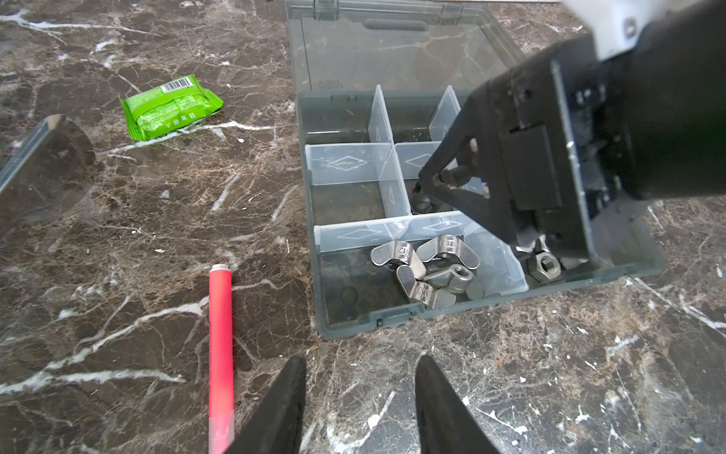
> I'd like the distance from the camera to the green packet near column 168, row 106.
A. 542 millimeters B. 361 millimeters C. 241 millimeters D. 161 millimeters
C
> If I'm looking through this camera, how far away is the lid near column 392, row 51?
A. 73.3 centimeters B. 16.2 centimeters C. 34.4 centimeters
C
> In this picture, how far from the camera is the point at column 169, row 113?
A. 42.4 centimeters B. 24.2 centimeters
B
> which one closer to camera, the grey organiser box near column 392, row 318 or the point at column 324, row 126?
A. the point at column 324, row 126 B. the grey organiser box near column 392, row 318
B
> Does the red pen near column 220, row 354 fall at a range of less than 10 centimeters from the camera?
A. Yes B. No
B
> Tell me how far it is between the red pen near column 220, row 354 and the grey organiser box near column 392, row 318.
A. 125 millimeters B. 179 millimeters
A
